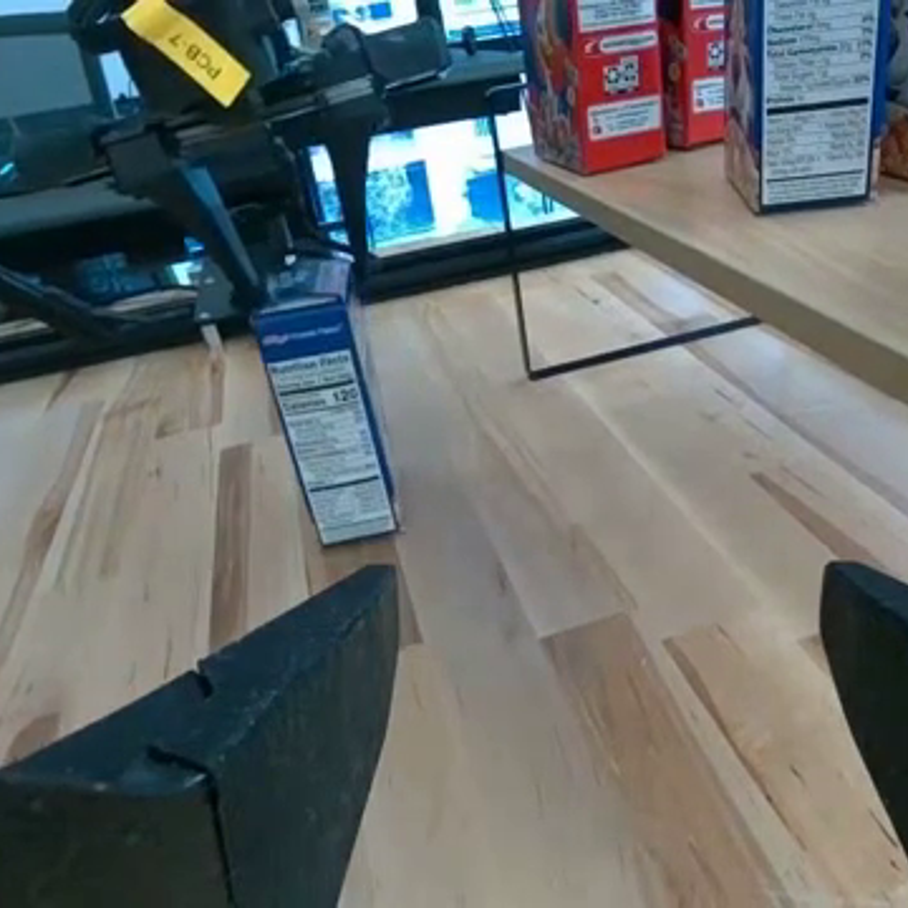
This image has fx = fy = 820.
Should the camera pan left to bring the blue cereal box at 805,124 to the centre of the shot? No.
To drag the blue cereal box at 805,124 toward the centre of the photo, which way should it be pulled, left or right? Left.
